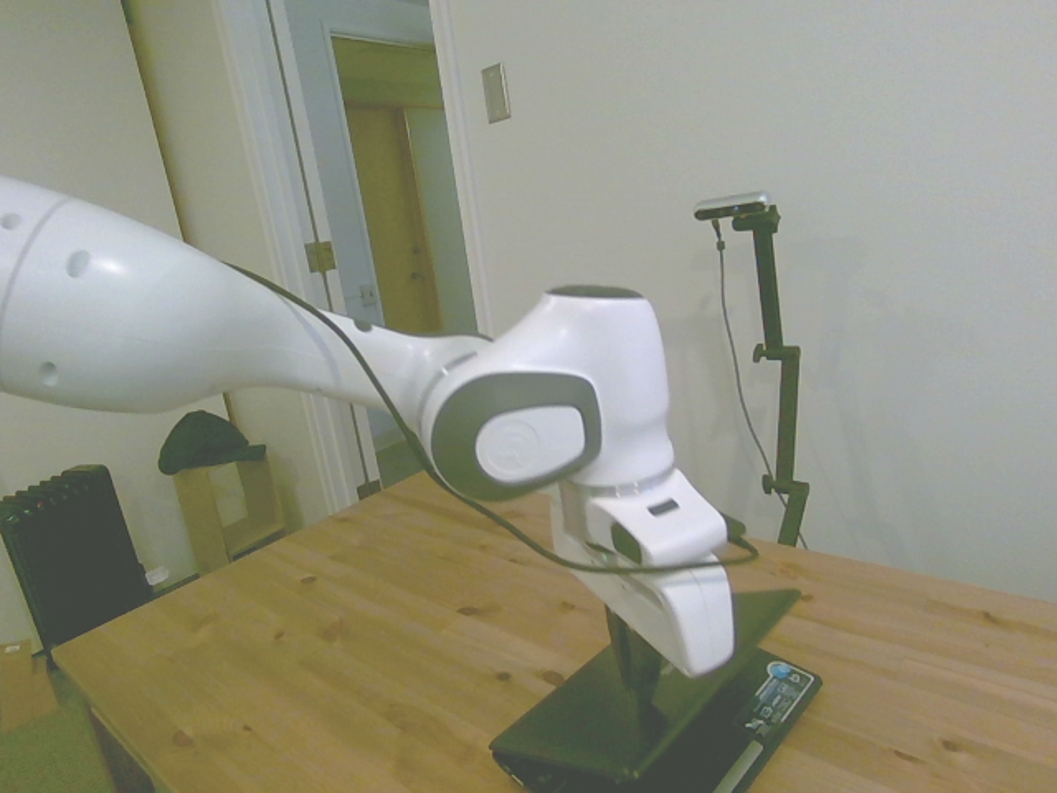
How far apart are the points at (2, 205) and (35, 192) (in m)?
0.02
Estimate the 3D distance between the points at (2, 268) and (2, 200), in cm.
3.7
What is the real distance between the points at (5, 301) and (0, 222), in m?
0.04
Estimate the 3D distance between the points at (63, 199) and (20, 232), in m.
0.04
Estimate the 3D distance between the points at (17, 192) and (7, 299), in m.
0.06
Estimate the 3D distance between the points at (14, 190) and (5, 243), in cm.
3.6
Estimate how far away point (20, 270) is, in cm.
30.2
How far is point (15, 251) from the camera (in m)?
0.30
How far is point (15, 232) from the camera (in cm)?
30.5
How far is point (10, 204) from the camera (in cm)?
31.1
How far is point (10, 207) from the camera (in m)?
0.31
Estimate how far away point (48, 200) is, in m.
0.32
